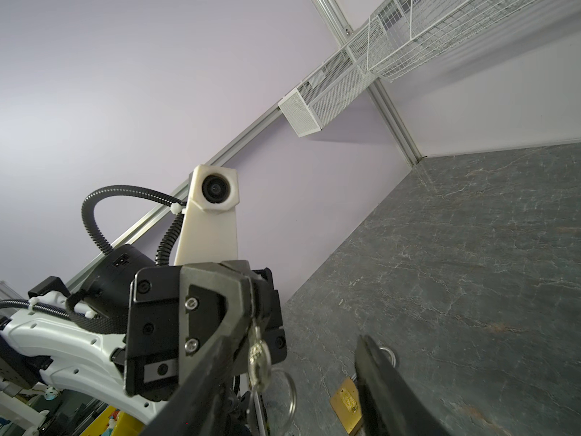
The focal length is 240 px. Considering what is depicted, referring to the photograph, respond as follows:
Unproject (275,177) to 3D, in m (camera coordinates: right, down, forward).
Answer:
(-0.041, -0.109, 0.690)

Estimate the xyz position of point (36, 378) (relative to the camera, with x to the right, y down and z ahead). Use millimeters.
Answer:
(-319, 189, 318)

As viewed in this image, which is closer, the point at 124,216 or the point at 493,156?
the point at 493,156

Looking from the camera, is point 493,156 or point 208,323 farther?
point 493,156

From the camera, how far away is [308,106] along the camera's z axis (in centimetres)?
52.7

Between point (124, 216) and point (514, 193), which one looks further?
point (124, 216)

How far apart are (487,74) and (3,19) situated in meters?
1.004

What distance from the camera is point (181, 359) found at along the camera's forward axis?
0.481ft

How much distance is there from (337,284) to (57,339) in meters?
0.482

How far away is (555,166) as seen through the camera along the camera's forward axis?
41.5 centimetres

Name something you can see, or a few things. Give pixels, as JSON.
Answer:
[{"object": "thin wire ring", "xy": [292, 392]}]

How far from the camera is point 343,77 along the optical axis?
1.803 feet

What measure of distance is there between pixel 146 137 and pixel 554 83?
2.748ft

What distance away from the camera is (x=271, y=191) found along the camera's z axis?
691mm

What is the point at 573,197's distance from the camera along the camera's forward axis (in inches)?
14.04

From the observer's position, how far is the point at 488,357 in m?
0.294

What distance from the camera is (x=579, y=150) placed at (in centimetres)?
40.4

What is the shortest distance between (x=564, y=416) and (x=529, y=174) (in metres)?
0.372
